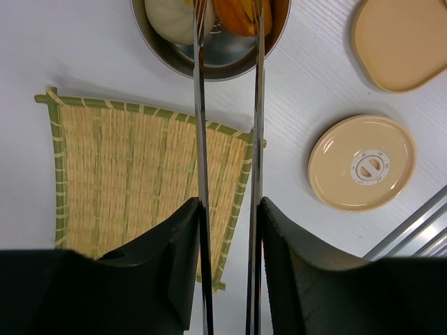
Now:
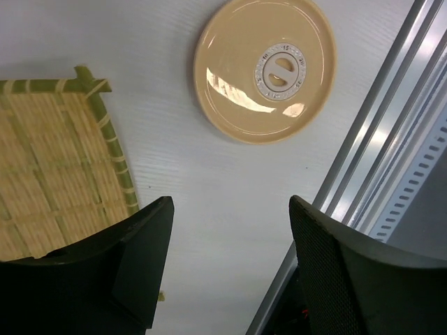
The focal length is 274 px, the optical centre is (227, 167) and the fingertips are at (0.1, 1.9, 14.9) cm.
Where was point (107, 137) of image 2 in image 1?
[243, 170]
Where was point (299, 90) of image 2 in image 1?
[378, 183]
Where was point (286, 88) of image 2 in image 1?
[370, 179]
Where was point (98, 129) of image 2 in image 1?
[241, 163]
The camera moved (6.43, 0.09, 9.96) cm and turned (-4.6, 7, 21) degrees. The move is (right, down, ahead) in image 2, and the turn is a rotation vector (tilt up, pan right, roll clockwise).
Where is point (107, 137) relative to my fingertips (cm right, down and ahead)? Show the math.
In image 1: (243, 170)
Lens distortion: small
Corrected for the turn = (243, 170) rotated by (4.6, -7, -21) degrees = (206, 149)
Disparity in x = 206 - 107 = 99 px
Pixels from centre = 206 - 227 = -21 px
Depth = (focal length * move right - pixels from centre * move ahead) / disparity = (274 * 6.43 - (-21) * 9.96) / 99 = (1761.82 - (-209.16)) / 99 = 1970.98 / 99 = 19.9 cm
Right of the camera = (x - centre x) * depth / focal length = (107 - 227) * 19.9 / 274 = -8.7 cm
Down from the camera = (y - centre y) * depth / focal length = (137 - 167) * 19.9 / 274 = -2.2 cm
Offset = (right, down, depth) - fingertips = (-8.7, -2.2, 19.9) - (0.1, 1.9, 14.9) = (-8.8, -4.1, 5.0) cm
Would the fingertips close on that exact spot? no
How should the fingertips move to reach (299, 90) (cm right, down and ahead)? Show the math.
In image 1: (378, 183)
Lens distortion: small
Corrected for the turn = (378, 183) rotated by (4.6, -7, -21) degrees = (330, 115)
Disparity in x = 330 - 299 = 31 px
Pixels from centre = 330 - 227 = 103 px
Depth = (focal length * move right - pixels from centre * move ahead) / disparity = (274 * 6.43 - 103 * 9.96) / 31 = (1761.82 - 1025.88) / 31 = 735.94 / 31 = 23.7 cm
Right of the camera: about 6.4 cm
Down from the camera: about -6.8 cm
Offset = (right, down, depth) - fingertips = (6.4, -6.8, 23.7) - (0.1, 1.9, 14.9) = (6.3, -8.7, 8.8) cm
Would the fingertips close on that exact spot? no
